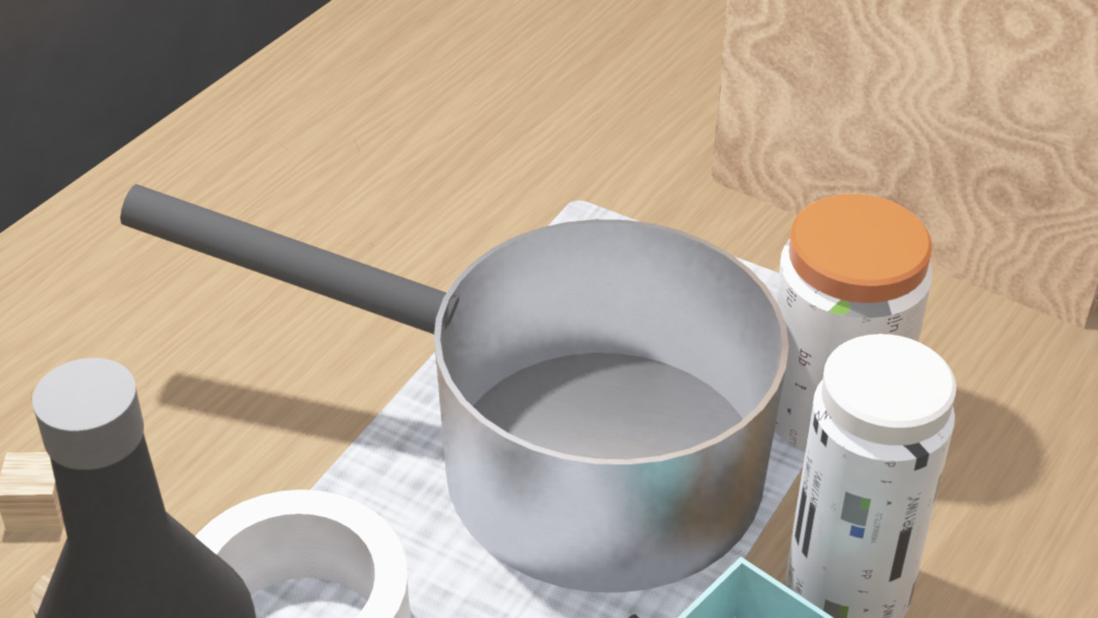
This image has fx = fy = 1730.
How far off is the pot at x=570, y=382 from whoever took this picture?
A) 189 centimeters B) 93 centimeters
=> B
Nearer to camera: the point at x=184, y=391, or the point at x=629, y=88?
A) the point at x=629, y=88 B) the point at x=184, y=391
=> B
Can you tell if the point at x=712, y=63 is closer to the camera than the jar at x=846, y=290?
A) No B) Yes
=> A
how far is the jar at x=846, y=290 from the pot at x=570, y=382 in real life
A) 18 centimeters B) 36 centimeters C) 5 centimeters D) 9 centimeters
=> A
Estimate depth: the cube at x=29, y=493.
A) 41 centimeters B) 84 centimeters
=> B
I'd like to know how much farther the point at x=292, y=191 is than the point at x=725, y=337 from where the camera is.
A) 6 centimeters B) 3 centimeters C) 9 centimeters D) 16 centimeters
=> D
